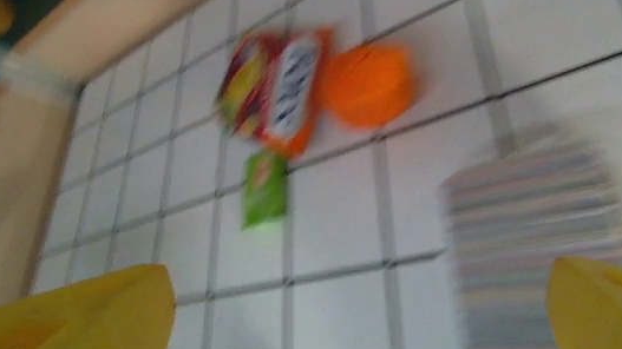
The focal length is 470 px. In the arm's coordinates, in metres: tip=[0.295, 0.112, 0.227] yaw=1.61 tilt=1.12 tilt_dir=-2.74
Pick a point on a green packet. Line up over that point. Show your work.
Green packet: pixel (267, 168)
Spot straight below the gripper: (602, 344)
Offset right in the picture ≈ -0.237 m
Offset up in the picture ≈ 0.159 m
Picture right, in the arm's axes = (cos(yaw), sin(yaw)) = (cos(1.61), sin(1.61)) = (-0.039, 0.999)
Picture up, in the arm's axes = (-sin(yaw), cos(yaw)) = (-0.999, -0.039)
Move = offset right · picture right + offset up · picture up = -0.237 · (-0.039, 0.999) + 0.159 · (-0.999, -0.039) = (-0.150, -0.243) m
Target = tip + move = (0.295, 0.112) + (-0.150, -0.243) = (0.145, -0.131) m
Length of the move = √((-0.150)² + (-0.243)²) = 0.286 m
Lined up before the move (within 0.02 m)? 0.286 ≥ 0.02, so no
